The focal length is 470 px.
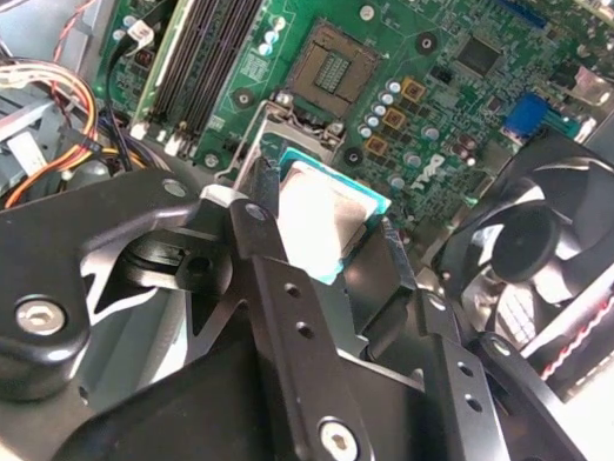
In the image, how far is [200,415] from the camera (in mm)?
62

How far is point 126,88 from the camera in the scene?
26.6cm

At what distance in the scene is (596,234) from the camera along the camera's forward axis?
181 millimetres

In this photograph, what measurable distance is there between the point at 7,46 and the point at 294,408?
281 millimetres

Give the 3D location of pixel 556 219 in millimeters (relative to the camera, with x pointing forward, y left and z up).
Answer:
(200, -105, 5)

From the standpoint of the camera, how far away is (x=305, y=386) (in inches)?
2.67

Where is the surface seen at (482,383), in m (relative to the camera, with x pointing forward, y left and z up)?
(0.093, -0.035, -0.031)

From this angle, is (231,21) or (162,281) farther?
(231,21)

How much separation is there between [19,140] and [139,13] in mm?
93

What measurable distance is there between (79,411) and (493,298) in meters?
0.200

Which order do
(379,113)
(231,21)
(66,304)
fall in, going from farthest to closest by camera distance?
(379,113) → (231,21) → (66,304)

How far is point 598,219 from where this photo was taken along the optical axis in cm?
18.3

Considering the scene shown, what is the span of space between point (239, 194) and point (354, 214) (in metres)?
0.041

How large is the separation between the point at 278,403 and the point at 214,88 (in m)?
0.230

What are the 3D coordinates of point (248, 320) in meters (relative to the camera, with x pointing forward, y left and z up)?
(0.087, 0.011, -0.017)

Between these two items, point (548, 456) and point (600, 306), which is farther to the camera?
point (600, 306)

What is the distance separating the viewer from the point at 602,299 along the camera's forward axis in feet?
0.533

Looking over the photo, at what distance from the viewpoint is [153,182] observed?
0.102m

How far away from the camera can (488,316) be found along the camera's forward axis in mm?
218

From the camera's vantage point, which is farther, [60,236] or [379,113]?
[379,113]

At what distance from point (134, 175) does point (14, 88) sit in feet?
0.632

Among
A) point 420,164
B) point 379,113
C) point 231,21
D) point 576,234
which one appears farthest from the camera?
point 420,164

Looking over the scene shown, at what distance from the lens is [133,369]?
0.904ft
